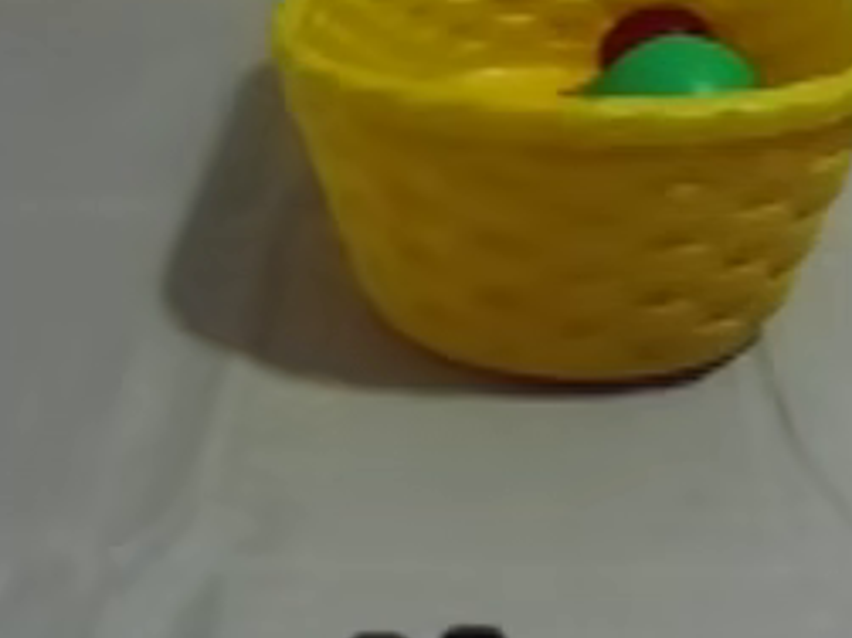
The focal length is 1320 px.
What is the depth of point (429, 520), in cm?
38.9
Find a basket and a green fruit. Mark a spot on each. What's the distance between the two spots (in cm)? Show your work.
Basket: pixel (571, 229), depth: about 38.0 cm
Green fruit: pixel (660, 55), depth: about 47.9 cm
Difference across the image: about 8.8 cm
Depth difference = 47.9 - 38.0 = 9.9 cm
Straight-line distance = sqrt(difference across the image^2 + depth difference^2) = sqrt(8.8^2 + 9.9^2) = 13.2 cm
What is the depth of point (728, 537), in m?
0.375
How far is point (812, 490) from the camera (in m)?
0.387
